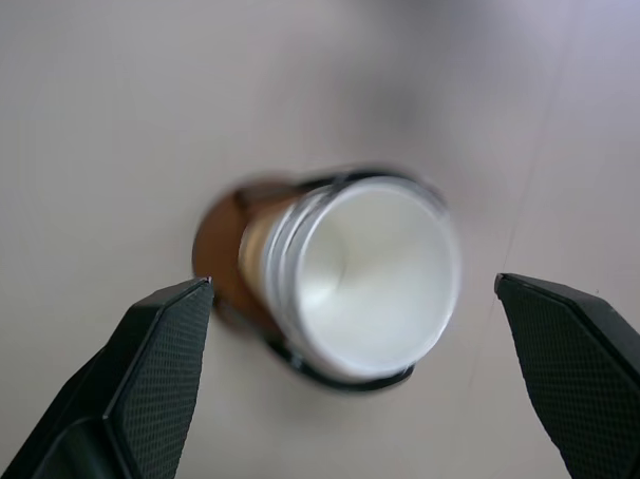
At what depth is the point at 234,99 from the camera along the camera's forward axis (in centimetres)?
26.0

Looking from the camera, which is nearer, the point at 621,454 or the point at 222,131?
the point at 621,454

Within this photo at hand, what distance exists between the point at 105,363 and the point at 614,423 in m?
0.08

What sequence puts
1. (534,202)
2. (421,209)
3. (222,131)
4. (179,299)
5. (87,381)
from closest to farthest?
1. (87,381)
2. (179,299)
3. (421,209)
4. (222,131)
5. (534,202)

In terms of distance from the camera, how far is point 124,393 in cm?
5.9

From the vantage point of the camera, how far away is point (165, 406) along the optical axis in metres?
0.07

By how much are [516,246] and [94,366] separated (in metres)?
0.39

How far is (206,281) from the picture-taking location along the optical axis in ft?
0.34

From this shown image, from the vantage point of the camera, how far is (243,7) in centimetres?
26.1

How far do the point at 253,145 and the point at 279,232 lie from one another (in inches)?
4.73

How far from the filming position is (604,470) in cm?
6.8

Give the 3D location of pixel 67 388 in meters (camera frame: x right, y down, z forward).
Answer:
(-0.038, 0.022, 0.061)

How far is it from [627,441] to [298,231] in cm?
11.5

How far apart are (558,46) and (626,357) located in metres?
0.45

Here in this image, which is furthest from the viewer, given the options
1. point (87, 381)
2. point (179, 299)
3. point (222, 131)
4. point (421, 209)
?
point (222, 131)

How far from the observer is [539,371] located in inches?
3.40

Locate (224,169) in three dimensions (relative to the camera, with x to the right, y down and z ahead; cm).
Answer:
(-6.1, -4.4, 26.3)

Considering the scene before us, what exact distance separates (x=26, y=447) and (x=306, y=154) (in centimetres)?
25.4

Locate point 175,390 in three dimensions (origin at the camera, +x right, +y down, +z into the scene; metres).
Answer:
(-0.027, 0.028, 0.076)

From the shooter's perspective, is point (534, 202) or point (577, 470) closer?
point (577, 470)

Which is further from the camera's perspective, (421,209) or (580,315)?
(421,209)

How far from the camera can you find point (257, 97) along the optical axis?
0.27 metres

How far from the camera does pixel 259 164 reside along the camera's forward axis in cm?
27.4
